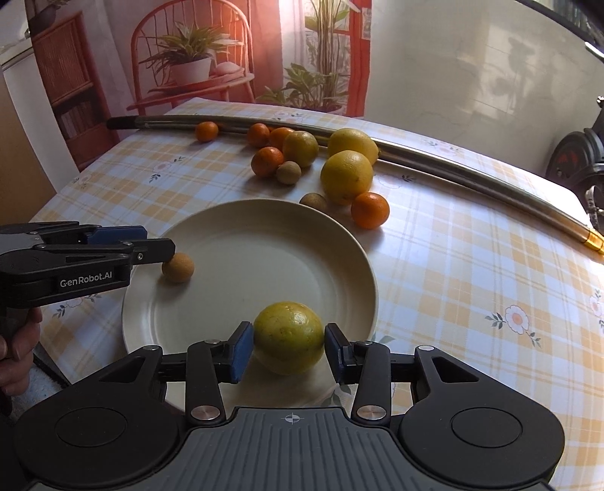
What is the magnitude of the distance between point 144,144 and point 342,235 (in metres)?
0.42

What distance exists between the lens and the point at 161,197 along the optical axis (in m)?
0.33

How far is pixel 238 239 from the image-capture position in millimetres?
265

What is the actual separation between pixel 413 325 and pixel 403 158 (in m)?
0.23

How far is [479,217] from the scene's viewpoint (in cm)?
28.1

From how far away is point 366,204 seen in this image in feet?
0.84

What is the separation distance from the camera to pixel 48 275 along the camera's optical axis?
0.327 ft

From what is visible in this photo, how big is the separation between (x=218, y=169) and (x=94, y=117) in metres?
0.79

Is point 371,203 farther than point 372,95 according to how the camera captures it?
No

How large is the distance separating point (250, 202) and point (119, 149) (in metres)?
0.38

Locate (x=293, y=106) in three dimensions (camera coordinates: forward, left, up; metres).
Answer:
(1.002, -0.015, 0.631)

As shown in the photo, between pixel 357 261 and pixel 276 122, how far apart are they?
275 millimetres

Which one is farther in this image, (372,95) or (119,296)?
(372,95)

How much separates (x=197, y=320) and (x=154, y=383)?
147mm

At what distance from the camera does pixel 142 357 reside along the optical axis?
81 mm

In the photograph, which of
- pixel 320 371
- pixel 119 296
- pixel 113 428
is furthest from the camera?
pixel 119 296

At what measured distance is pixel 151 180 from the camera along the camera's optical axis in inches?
13.94

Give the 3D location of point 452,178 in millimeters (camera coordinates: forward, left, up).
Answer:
(313, -214, 112)

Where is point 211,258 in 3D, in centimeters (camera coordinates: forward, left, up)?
(25.2, 7.1, 0.5)

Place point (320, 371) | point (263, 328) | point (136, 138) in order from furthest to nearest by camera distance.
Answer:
point (136, 138)
point (320, 371)
point (263, 328)

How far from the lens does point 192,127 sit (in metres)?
0.44

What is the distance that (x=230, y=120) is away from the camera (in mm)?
408
